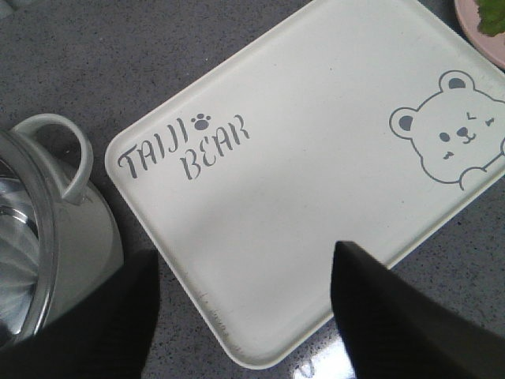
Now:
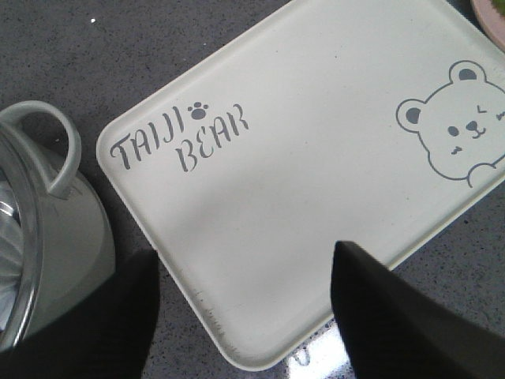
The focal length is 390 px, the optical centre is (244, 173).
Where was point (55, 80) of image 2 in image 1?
[65, 95]
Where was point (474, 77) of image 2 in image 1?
[463, 86]
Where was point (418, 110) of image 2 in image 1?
[411, 118]
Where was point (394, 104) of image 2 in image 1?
[387, 112]
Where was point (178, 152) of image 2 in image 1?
[183, 161]
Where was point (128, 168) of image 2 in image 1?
[135, 177]
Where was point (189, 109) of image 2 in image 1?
[193, 120]
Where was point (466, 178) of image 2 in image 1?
[458, 182]
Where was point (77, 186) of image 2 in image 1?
[88, 194]
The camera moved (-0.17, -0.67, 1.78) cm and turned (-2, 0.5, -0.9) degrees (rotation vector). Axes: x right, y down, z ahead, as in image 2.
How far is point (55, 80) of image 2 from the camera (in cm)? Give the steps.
Same point in image 1: (65, 95)
Lens distortion: small
With the camera's turn undone = (65, 95) rotated by (2, -0.5, 0.9) degrees = (61, 78)
Parallax in x = 61 − 55 = 6 px, too small to triangulate
Estimated depth ≈ 42.6 cm
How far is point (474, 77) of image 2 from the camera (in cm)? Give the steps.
Same point in image 1: (463, 86)
Lens distortion: small
With the camera's turn undone = (463, 86) rotated by (2, -0.5, 0.9) degrees = (462, 76)
Parallax in x = 462 − 474 = -12 px
Pixels from centre = 462 − 244 = 218 px
Depth = (focal length × move right − pixels from centre × move ahead) / parallax = (390 × (-0.17) − 218 × 1.78) / (-12) = (-66.3 − 388.04) / (-12) = -454.34 / (-12) = 37.9 cm
